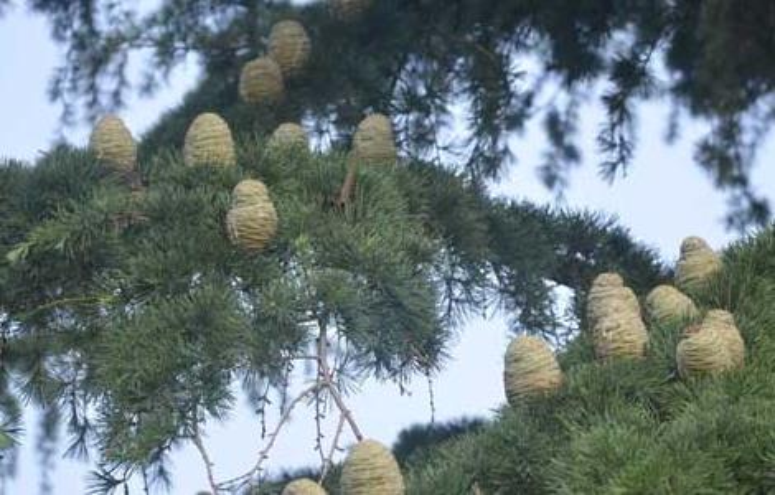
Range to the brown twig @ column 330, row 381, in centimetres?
312.0 cm
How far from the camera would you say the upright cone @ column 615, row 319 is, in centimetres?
315.0 cm
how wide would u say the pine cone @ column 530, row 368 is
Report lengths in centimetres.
6.9 cm
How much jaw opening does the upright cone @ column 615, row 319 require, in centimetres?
6.3 cm
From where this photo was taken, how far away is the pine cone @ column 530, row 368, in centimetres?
308.3 cm
